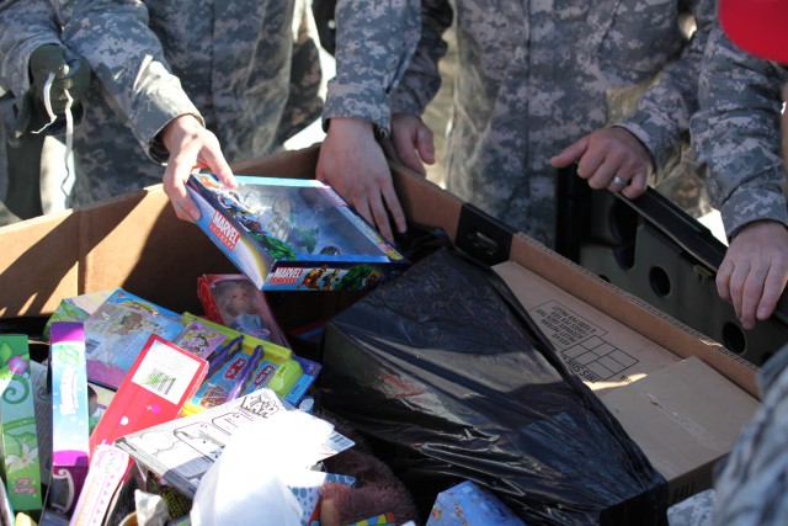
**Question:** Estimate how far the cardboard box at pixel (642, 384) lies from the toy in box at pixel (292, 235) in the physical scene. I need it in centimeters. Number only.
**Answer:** 61

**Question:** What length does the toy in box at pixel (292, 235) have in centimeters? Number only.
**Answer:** 37

